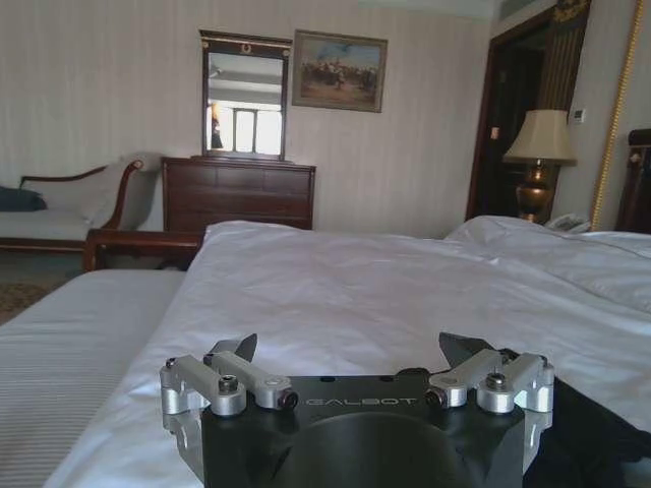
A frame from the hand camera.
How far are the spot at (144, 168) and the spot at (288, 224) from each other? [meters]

1.092m.

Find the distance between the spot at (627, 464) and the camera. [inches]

16.5in.

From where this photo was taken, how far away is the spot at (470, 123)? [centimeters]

368.7cm.

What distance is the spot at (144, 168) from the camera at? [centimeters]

268.7cm.

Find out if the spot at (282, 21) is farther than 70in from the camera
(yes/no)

Yes.

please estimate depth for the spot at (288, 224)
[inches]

124.3in.

